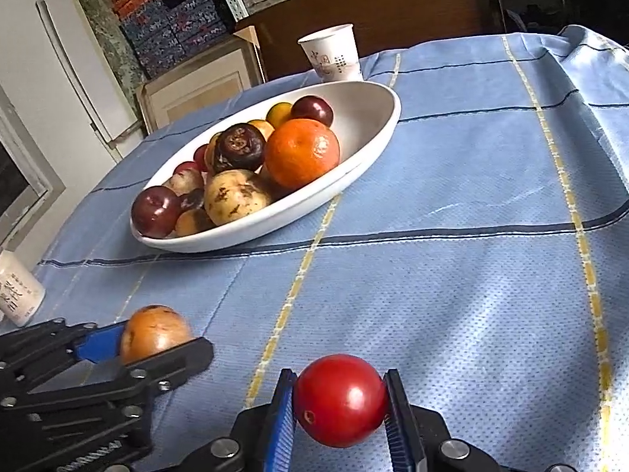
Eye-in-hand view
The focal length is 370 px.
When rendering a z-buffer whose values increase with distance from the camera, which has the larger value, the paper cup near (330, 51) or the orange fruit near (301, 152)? the paper cup
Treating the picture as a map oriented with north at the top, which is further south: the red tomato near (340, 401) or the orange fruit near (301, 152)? the red tomato
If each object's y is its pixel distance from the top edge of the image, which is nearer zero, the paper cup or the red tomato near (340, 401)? the paper cup
